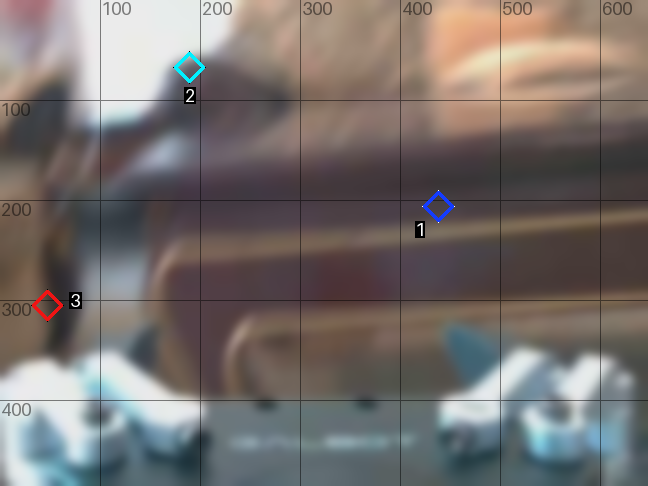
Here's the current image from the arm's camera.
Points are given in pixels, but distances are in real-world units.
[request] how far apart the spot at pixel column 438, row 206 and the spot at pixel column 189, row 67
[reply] 1.33 meters
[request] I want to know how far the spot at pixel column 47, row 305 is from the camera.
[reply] 1.47 meters
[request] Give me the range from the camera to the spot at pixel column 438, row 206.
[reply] 0.75 meters
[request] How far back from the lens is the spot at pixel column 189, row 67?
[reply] 1.89 meters
